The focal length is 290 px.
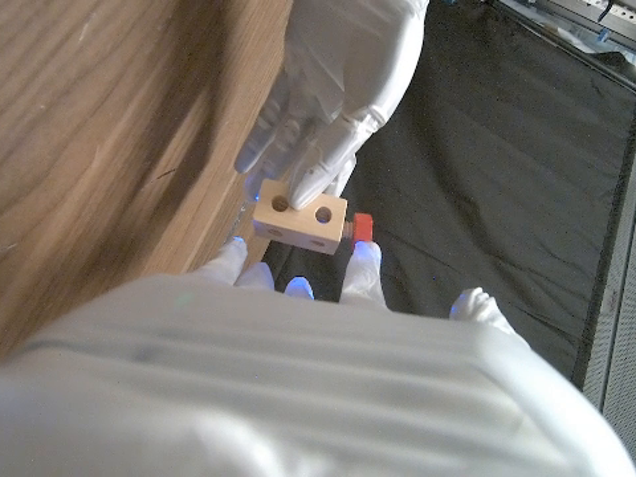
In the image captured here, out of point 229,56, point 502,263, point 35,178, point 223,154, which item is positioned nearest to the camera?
point 35,178

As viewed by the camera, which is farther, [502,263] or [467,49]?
[467,49]

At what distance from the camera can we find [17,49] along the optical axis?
0.13 metres

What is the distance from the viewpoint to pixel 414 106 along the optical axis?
796mm

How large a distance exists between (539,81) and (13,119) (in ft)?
3.64

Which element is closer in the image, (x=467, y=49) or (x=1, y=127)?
(x=1, y=127)

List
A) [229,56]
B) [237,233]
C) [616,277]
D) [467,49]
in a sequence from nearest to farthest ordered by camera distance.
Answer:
[229,56] → [237,233] → [467,49] → [616,277]

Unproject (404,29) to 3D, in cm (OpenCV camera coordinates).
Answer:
(4.8, -10.7, 16.6)

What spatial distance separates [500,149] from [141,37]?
86.0 centimetres

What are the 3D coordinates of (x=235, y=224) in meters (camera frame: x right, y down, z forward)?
(-0.119, -0.018, 0.432)

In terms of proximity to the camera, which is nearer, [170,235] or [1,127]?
[1,127]

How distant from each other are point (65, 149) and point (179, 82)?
0.09m

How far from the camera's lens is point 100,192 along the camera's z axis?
19.2cm

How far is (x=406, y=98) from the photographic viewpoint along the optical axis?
31.50 inches

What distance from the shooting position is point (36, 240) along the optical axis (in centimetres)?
16.6

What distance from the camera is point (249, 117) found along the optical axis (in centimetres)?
34.4

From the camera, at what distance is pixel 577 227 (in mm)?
755

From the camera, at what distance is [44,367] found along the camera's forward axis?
2.33 inches

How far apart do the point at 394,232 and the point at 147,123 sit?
1.964 feet

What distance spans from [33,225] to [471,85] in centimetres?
95.9

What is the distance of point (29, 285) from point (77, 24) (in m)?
0.13

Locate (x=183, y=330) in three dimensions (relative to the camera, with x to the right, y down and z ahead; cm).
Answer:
(-3.0, 1.9, 6.7)

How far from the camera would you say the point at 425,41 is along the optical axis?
0.84m
